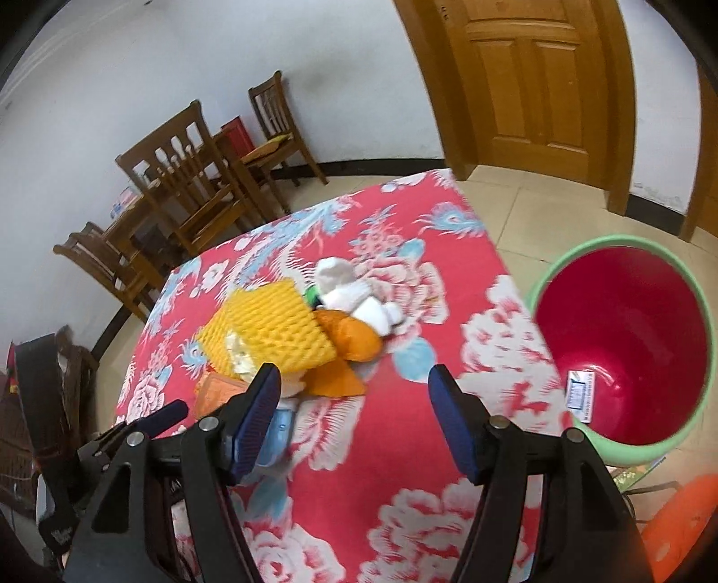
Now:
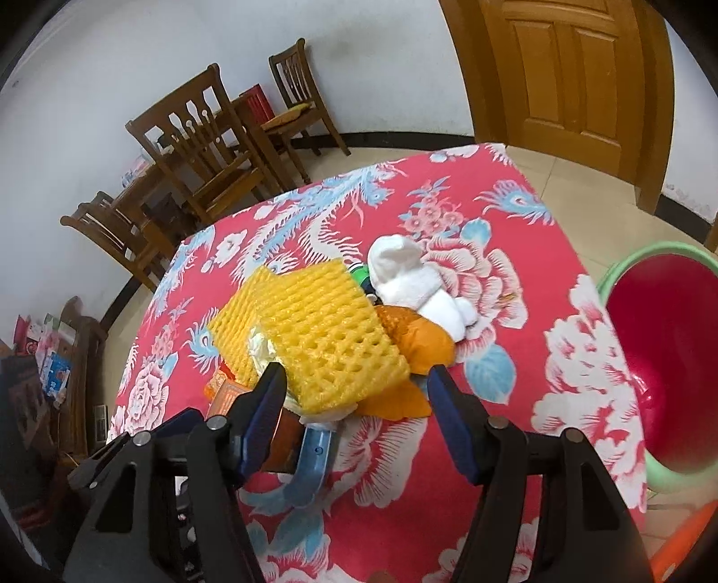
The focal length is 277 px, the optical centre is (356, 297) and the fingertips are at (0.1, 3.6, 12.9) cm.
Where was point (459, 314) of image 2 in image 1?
[385, 315]
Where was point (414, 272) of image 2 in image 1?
[348, 284]
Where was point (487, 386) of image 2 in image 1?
[411, 370]
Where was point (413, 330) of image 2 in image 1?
[342, 326]
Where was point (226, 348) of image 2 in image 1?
[212, 352]
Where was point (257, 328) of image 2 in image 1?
[232, 330]
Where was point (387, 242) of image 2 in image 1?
[325, 262]
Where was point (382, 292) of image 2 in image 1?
[325, 301]
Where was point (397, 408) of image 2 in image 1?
[338, 388]
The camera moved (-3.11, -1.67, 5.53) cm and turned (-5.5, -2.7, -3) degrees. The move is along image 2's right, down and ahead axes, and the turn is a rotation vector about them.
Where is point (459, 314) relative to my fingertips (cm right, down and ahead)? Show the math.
Match in image 1: (385, 315)
Lens distortion: too large to triangulate
Estimated depth ≈ 16.3 cm
Right of the camera ≈ 6.4 cm
Down from the camera ≈ 1.1 cm
Offset = (right, down, depth) − fingertips = (6.4, 1.1, 16.3) − (0.1, 3.6, 12.9) = (6.3, -2.5, 3.4) cm
Between the fingers? no
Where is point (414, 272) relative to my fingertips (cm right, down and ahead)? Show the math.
Match in image 1: (348, 284)
Lens distortion: small
Corrected for the turn = (348, 284) rotated by (5.5, 2.7, 3) degrees = (362, 257)
Disparity in x = 362 − 414 = -52 px
Pixels from centre = 362 − 356 = 6 px
Depth = (focal length × move right − pixels from centre × move ahead) / disparity = (277 × (-3.11) − 6 × 5.53) / (-52) = (-861.47 − 33.18) / (-52) = -894.65 / (-52) = 17.2 cm
Right of the camera = (x − centre x) × depth / focal length = (414 − 356) × 17.2 / 277 = 3.6 cm
Down from the camera = (y − centre y) × depth / focal length = (272 − 297) × 17.2 / 277 = -1.6 cm
Offset = (right, down, depth) − fingertips = (3.6, -1.6, 17.2) − (0.1, 3.6, 12.9) = (3.5, -5.2, 4.3) cm
Between the fingers? no
